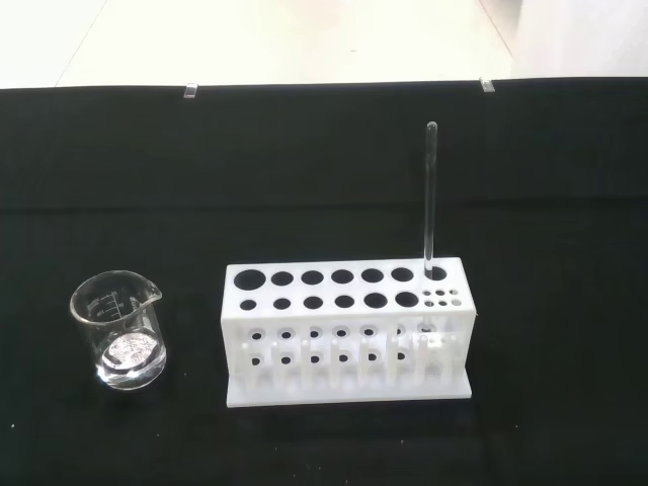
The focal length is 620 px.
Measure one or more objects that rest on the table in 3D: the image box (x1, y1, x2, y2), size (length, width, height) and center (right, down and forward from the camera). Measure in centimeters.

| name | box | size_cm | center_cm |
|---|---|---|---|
| white test tube rack | [221, 123, 476, 407] | [22.5, 16.3, 8.9] | [1.8, 6.6, 61.3] |
| clear glass beaker | [70, 270, 166, 390] | [7.4, 7.4, 8.3] | [-19.2, 8.7, 59.6] |

